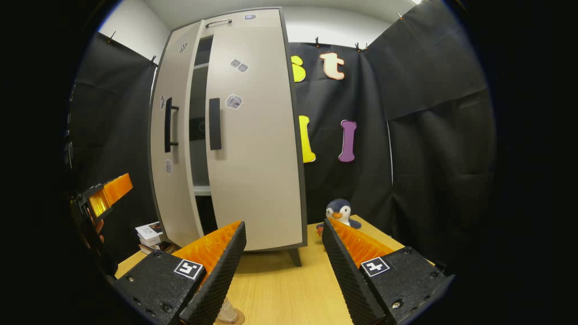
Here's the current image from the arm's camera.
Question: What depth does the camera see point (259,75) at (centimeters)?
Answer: Looks like 38.4 centimeters.

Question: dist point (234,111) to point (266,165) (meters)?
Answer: Estimated: 0.162 meters.

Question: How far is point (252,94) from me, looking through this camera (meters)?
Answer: I'd estimate 0.381 meters.

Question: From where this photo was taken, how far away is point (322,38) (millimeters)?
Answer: The depth is 904 millimeters.

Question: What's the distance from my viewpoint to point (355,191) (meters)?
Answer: It's about 1.016 meters away.

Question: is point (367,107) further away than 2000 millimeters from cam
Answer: No

